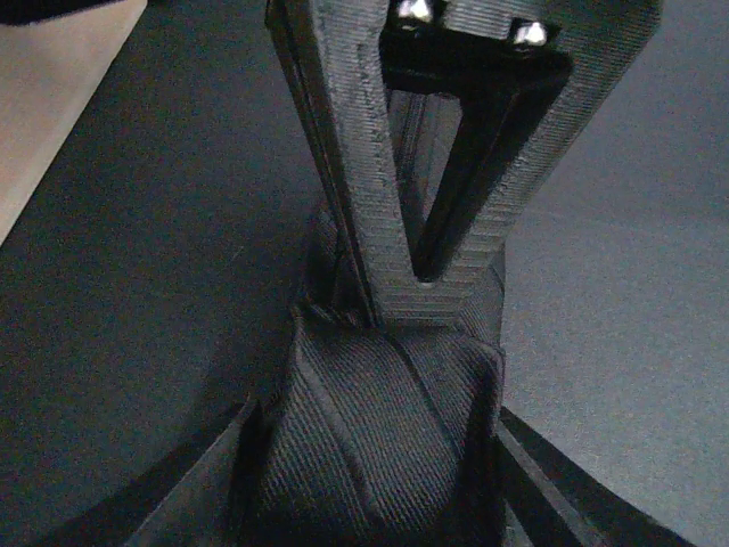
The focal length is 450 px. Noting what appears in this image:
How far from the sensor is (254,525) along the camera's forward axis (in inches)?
3.13

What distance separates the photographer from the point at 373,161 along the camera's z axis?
0.078 metres

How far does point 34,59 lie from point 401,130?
0.394 ft

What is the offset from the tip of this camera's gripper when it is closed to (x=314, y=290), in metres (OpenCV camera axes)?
(-0.015, -0.029, 0.029)

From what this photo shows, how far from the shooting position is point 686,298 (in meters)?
0.138

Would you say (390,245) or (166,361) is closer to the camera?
(390,245)

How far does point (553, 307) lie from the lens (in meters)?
0.131

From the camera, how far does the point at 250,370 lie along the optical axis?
11.1 centimetres

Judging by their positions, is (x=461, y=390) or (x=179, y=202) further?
(x=179, y=202)

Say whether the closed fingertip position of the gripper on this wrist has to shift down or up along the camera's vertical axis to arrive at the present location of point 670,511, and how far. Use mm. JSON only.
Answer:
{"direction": "down", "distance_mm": 21}

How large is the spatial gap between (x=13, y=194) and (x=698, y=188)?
0.235 meters

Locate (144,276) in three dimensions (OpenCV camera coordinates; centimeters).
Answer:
(-6.1, 0.0, 12.3)

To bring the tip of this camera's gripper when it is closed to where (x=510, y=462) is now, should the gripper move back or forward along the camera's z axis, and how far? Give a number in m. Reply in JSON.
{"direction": "back", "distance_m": 0.028}

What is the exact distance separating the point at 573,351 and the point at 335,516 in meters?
0.081

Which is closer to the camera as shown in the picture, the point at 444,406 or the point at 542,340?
the point at 444,406

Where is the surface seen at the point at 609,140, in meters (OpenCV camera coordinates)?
(0.100, -0.056, 0.182)

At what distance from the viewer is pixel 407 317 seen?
96 mm

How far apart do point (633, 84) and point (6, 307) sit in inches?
10.21

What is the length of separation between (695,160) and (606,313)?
0.099m

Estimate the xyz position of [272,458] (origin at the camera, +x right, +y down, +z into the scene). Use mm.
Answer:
(-16, 32, 79)

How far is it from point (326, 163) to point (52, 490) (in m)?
0.088

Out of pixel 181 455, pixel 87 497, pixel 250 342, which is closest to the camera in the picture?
pixel 181 455

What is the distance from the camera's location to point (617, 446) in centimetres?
10.9

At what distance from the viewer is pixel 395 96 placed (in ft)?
0.582

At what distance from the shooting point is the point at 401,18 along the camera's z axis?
2.85 inches

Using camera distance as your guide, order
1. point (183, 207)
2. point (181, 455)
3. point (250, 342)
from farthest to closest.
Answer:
point (183, 207) > point (250, 342) > point (181, 455)

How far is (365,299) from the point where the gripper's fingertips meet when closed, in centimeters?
2.8
